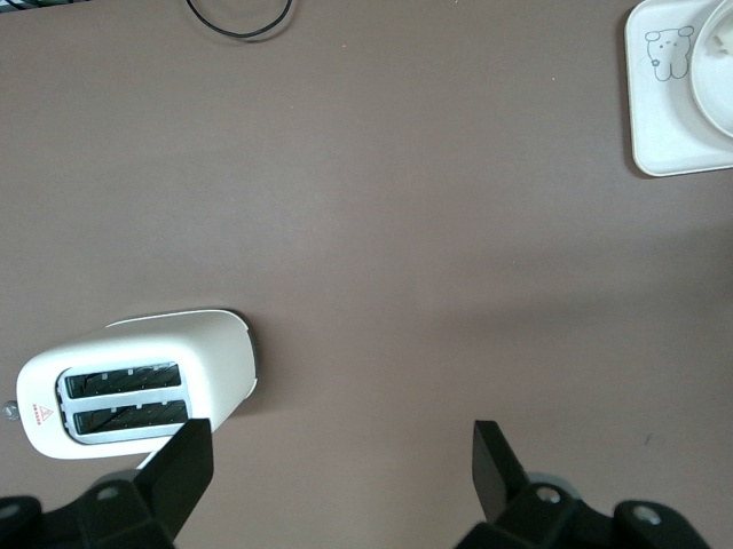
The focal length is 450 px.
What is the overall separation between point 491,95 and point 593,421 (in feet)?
1.53

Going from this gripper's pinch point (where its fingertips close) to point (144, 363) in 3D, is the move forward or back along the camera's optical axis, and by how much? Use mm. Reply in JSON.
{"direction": "forward", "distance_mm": 309}

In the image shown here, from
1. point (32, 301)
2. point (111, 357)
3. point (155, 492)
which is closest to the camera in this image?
point (155, 492)

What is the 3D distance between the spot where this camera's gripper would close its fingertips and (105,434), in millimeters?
443

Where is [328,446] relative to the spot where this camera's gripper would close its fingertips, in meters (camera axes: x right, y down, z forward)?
(-0.050, 0.177, 0.468)

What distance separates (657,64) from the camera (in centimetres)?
55.7

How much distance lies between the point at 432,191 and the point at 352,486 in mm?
432

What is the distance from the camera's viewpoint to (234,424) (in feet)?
2.08

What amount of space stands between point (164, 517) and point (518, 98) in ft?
1.97

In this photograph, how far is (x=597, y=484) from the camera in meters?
0.62

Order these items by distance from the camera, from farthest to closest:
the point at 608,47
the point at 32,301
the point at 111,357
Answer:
1. the point at 32,301
2. the point at 608,47
3. the point at 111,357

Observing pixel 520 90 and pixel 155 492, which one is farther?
pixel 520 90

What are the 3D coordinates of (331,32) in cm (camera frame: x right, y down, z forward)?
(-5.0, -32.3, 57.6)

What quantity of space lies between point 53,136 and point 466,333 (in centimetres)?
62.7

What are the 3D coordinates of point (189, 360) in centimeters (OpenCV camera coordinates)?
(-18.9, 8.5, 46.3)

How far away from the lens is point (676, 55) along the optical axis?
556mm

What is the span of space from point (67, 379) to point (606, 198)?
68.7cm

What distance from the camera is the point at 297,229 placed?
1.978 ft

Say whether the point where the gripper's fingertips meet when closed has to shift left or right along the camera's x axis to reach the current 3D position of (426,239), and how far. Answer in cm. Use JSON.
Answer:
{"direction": "right", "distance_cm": 8.6}

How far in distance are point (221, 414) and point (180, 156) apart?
13.66 inches

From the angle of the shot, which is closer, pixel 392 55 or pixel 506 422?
pixel 392 55

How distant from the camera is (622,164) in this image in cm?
57.8

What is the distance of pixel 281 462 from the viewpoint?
0.64 m

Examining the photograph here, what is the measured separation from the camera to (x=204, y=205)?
0.60 meters

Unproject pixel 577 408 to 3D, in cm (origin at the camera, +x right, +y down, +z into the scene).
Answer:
(28.9, 18.0, 61.3)

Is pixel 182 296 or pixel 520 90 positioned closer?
pixel 520 90

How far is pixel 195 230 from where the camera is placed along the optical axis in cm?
60.8
